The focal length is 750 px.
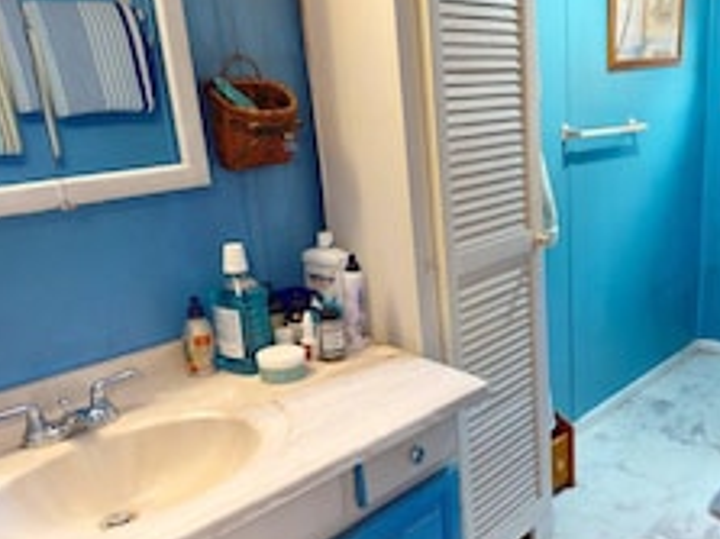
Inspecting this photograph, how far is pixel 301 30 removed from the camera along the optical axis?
1727 millimetres

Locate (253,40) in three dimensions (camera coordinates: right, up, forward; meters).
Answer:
(-0.18, 0.46, 1.67)

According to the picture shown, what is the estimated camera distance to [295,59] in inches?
68.0

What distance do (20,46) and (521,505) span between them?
1.51 meters

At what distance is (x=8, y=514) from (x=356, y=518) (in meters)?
0.51

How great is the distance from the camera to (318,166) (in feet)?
5.90

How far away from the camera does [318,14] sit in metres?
1.68

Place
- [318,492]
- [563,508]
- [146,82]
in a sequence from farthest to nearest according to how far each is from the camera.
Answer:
[563,508] > [146,82] > [318,492]

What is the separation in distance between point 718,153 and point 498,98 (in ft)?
5.87

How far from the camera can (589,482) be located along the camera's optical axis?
2418mm

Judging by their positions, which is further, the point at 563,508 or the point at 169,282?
the point at 563,508

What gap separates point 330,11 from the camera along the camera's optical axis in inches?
65.2

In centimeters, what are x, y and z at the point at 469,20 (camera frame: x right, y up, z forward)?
(25, 54, 163)

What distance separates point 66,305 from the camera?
1.53 meters

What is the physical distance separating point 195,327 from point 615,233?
165cm

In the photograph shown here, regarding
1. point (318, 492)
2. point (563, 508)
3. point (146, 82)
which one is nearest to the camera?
point (318, 492)

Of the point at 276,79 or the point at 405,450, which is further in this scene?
the point at 276,79

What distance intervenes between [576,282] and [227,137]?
142 centimetres

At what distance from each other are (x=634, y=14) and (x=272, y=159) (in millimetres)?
1602

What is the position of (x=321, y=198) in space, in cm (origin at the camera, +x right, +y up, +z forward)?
(-6, 16, 182)

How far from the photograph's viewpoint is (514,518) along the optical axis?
2.01 m

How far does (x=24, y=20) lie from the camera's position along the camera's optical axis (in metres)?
1.43
